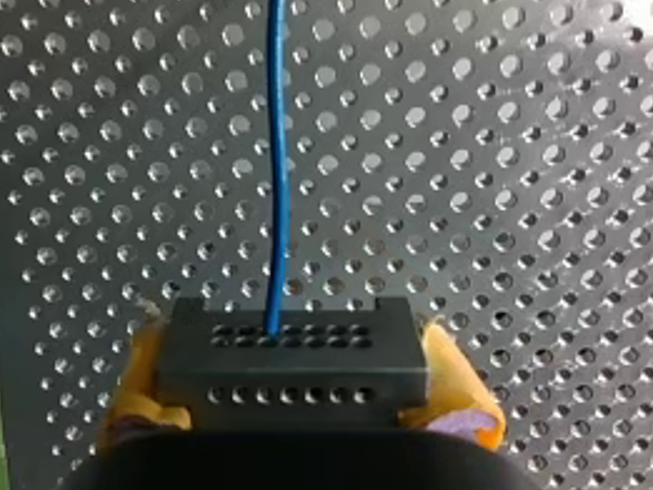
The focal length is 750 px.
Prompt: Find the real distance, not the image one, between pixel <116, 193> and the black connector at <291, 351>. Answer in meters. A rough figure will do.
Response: 0.25 m

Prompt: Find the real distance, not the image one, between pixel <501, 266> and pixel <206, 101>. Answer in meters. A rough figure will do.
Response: 0.16 m

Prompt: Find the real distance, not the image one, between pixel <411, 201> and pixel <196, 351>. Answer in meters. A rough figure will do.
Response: 0.25 m

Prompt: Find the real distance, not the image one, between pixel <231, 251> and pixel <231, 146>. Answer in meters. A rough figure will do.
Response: 0.05 m

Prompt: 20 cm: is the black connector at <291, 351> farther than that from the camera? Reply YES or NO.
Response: NO

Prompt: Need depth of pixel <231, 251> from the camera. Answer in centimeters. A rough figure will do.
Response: 36 cm

